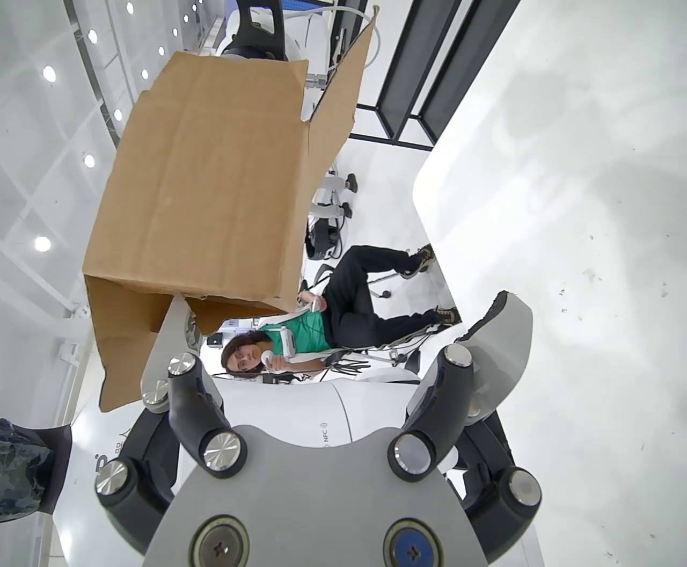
Input: In this image, which is closer: the spot at <59, 210> or the spot at <367, 239>? Answer in a sentence.
Output: Comparing the spot at <59, 210> with the spot at <367, 239>, the nearer to the camera is the spot at <367, 239>.
Input: Which is nearer to the camera, would you say: the spot at <389, 281> or the spot at <66, 30>? Answer in a sentence.
Output: Out of the spot at <389, 281> and the spot at <66, 30>, closest to the camera is the spot at <389, 281>.
Input: What distance is there between the spot at <66, 30> and the spot at <176, 364>, in m? Answer in a sentence.
Output: In the real scene, the spot at <66, 30> and the spot at <176, 364> are separated by 5.17 metres, point to point.
Input: Compute the norm of the vector from the spot at <389, 281> to the spot at <367, 239>. (Unit: m) Reply in plain English.
Output: Straight-line distance, the spot at <389, 281> to the spot at <367, 239>: 0.59 metres.
Input: Please report the distance between the lens and the spot at <169, 266>. (Unit: m) Answer in a sentence.
Output: The z-distance from the camera to the spot at <169, 266> is 0.10 metres.
Input: Report the depth value at the spot at <176, 364>. (Unit: m) Tell me briefly.
Output: The camera depth at the spot at <176, 364> is 0.09 metres.
Input: From the camera's point of view, is the spot at <53, 232> more than 2 metres away? (Y/N)
Output: Y
